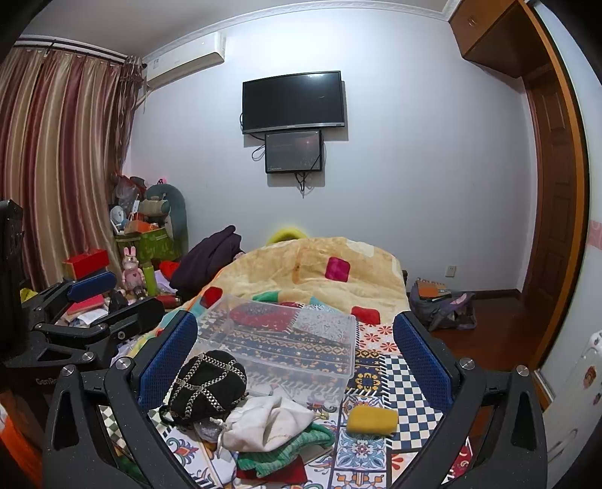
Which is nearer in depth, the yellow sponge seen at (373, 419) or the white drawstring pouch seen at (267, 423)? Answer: the white drawstring pouch
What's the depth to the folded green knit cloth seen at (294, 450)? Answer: 0.169 meters
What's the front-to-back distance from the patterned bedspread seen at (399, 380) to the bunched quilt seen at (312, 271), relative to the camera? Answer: 0.511 meters
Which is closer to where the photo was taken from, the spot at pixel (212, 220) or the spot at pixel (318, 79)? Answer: the spot at pixel (318, 79)
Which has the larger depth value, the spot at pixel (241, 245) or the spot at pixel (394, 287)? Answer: the spot at pixel (241, 245)
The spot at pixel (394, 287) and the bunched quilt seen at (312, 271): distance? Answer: 0.303 meters
